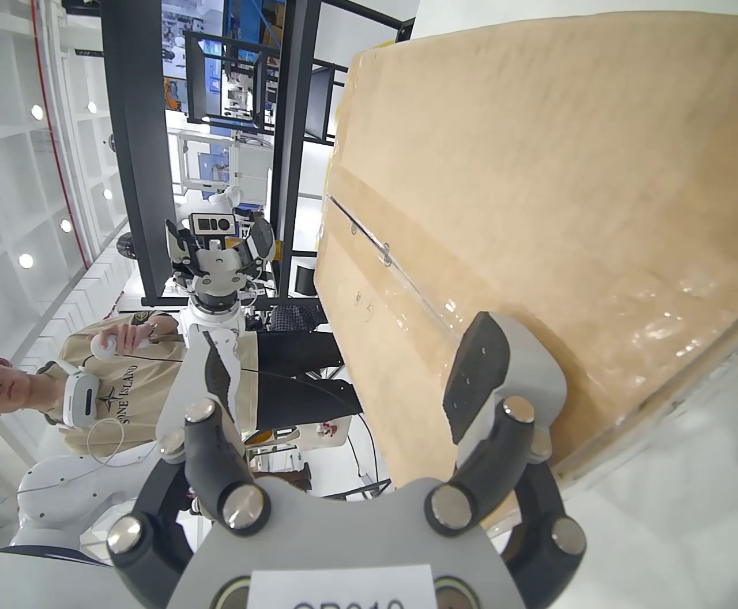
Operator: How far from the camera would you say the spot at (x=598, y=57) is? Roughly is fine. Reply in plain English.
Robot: Seen from the camera, the spot at (x=598, y=57) lies at a depth of 0.07 m.
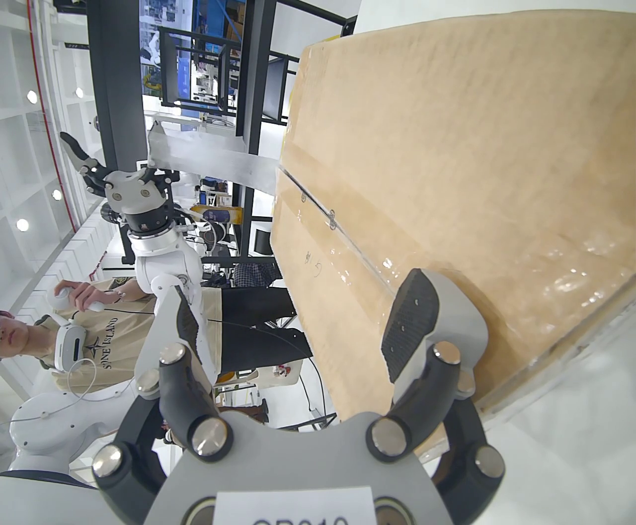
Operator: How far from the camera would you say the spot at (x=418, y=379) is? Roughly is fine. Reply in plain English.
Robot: Seen from the camera, the spot at (x=418, y=379) lies at a depth of 0.07 m.
